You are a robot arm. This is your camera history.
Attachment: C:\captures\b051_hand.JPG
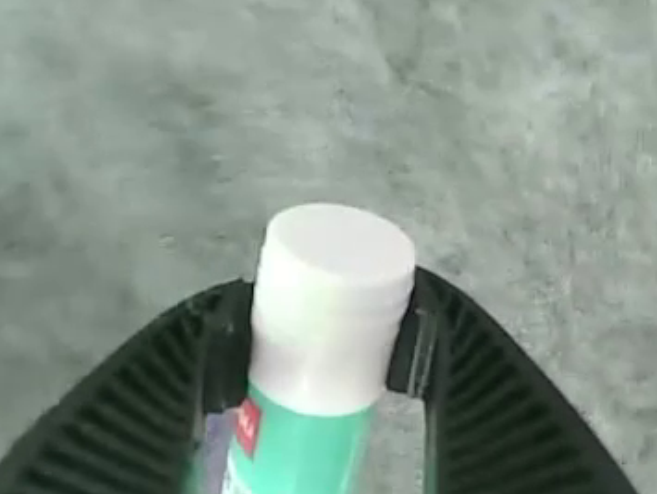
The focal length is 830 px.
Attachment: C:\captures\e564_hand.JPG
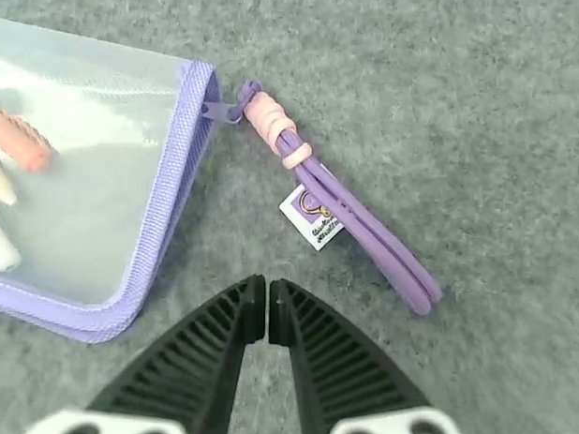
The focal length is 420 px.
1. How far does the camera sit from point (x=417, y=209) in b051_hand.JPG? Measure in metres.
around 0.208 metres
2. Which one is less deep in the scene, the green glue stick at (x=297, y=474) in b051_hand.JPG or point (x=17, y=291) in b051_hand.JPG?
the green glue stick at (x=297, y=474) in b051_hand.JPG
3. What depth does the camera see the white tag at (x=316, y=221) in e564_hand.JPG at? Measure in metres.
around 0.198 metres
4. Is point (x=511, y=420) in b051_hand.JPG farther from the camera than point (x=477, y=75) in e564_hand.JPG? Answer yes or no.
no
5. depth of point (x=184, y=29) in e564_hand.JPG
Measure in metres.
around 0.227 metres
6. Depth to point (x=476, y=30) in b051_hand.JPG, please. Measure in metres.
around 0.187 metres
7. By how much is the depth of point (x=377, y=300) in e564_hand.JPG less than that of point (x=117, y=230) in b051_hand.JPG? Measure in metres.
0.035 metres
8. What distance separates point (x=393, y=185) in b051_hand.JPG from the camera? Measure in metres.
around 0.207 metres
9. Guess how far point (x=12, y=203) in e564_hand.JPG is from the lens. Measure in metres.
around 0.200 metres
